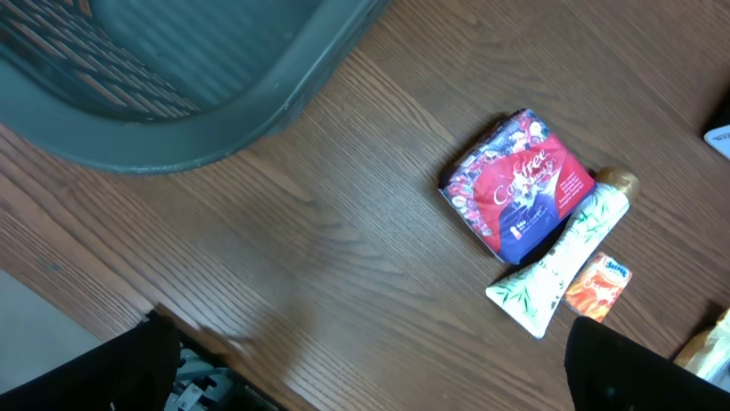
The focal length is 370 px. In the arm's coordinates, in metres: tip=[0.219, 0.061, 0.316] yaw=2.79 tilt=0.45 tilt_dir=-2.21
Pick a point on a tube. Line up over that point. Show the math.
Tube: at (528, 292)
Spot straight below the gripper: (326, 229)
Offset right in the picture: about 0.219 m
Offset up in the picture: about -0.067 m
Picture right, in the arm's axes = (cos(yaw), sin(yaw)) = (cos(2.79), sin(2.79)) = (-0.939, 0.344)
Picture up, in the arm's axes = (-sin(yaw), cos(yaw)) = (-0.344, -0.939)
Move = offset right * picture right + offset up * picture up = 0.219 * (-0.939, 0.344) + (-0.067) * (-0.344, -0.939) = (-0.183, 0.138) m
Goal = tip + move = (0.219, 0.061) + (-0.183, 0.138) = (0.036, 0.199) m
Distance to move = sqrt((-0.183)^2 + 0.138^2) = 0.229 m
Already lined up (within 0.02 m)? 0.229 >= 0.02, so no
